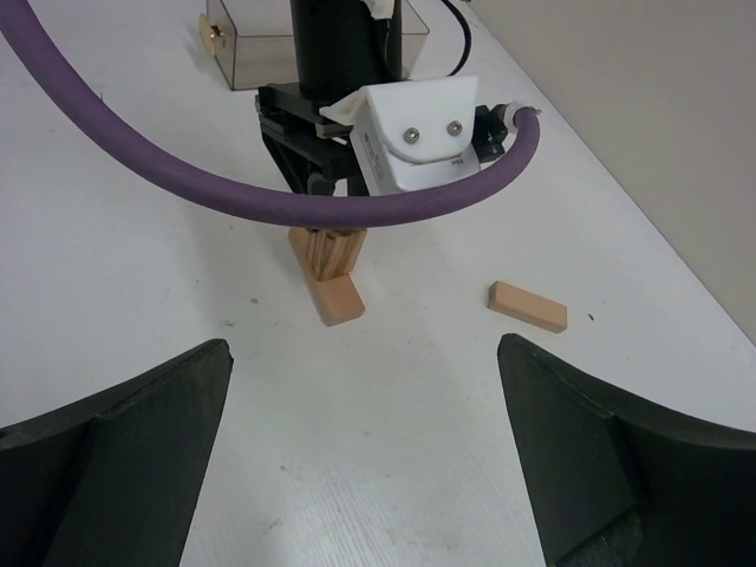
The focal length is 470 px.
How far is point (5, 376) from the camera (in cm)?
28.0
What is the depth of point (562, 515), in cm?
9.9
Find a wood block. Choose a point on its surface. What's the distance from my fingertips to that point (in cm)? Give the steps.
Where the fingertips would meet: pixel (363, 347), depth ≈ 14.9 cm
Wood block: pixel (515, 301), depth ≈ 42.1 cm
Ahead = object depth − fingertip depth = 42.1 − 14.9 = 27.2 cm
Right of the fingertips ≈ 12.7 cm
Down from the fingertips ≈ -0.6 cm
Total distance = √(ahead² + right² + down²) = √(27.2² + 12.7² + (-0.6)²) = 30.0 cm
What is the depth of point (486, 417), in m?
0.368
